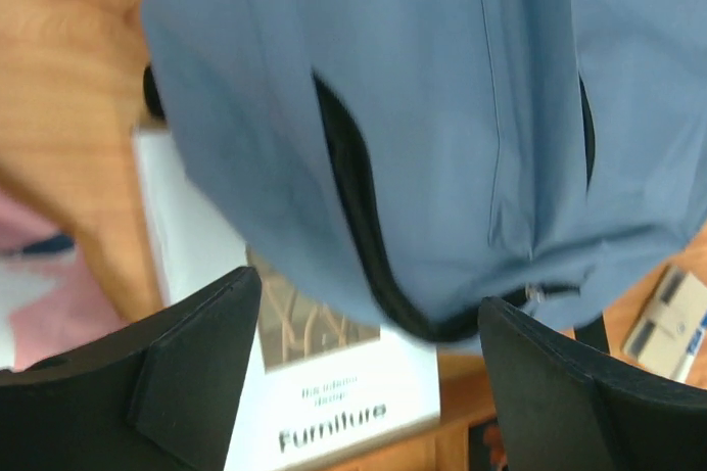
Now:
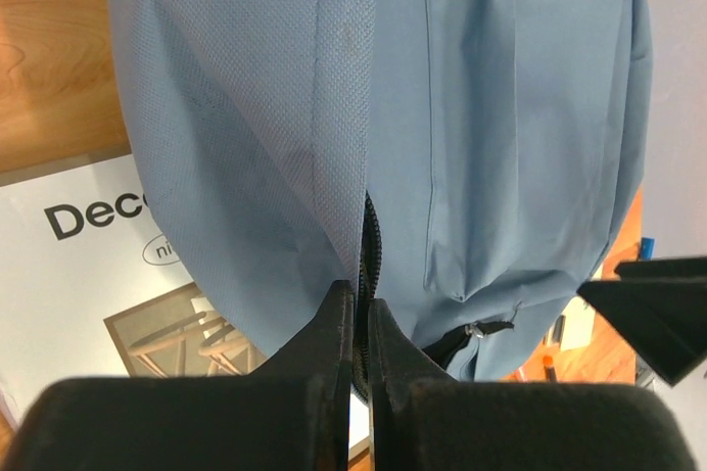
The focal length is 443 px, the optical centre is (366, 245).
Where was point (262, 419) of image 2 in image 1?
on the gripper
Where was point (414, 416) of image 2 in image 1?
on the gripper
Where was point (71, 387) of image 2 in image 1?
on the gripper
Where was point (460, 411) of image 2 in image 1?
on the gripper
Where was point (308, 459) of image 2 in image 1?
on the gripper
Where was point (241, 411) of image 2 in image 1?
on the gripper
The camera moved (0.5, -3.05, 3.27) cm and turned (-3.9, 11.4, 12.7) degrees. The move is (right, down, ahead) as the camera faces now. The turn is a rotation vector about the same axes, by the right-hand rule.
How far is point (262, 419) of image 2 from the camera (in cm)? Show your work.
Match in image 1: it moves with the camera, so can't triangulate
Depth ≈ 3.2 cm
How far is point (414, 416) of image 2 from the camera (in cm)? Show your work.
Match in image 1: it moves with the camera, so can't triangulate
Depth ≈ 3.3 cm
